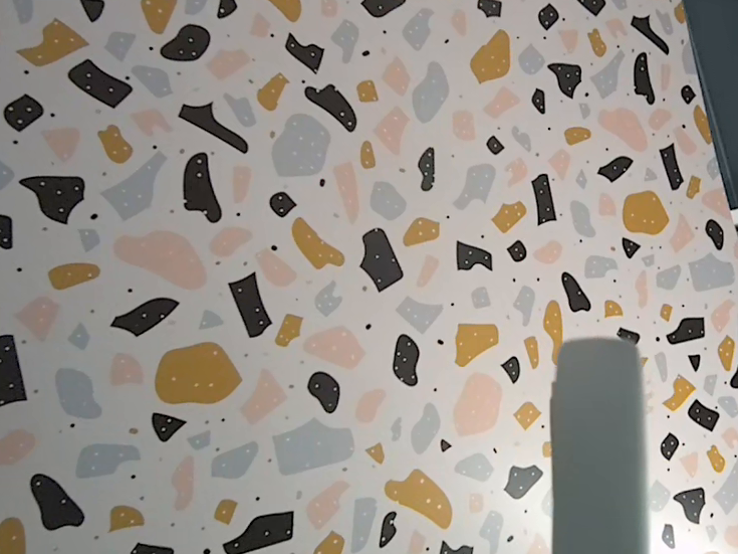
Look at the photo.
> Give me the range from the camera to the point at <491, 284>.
74.2 centimeters.
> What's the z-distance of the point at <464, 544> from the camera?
72.4 centimeters.
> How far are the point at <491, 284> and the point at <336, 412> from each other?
19.6 centimeters.
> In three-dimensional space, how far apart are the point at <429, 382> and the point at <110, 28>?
42.0 centimeters.
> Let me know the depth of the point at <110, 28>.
69.3 centimeters.
